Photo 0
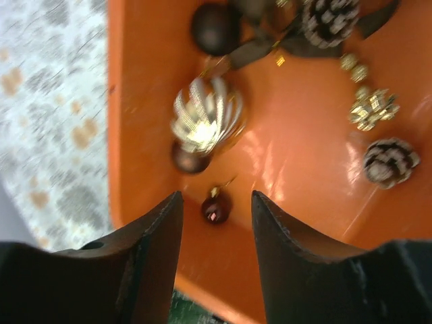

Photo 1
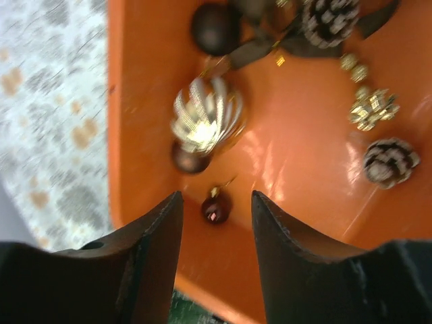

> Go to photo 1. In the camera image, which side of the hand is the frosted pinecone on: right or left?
Right
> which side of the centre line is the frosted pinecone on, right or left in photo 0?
Right
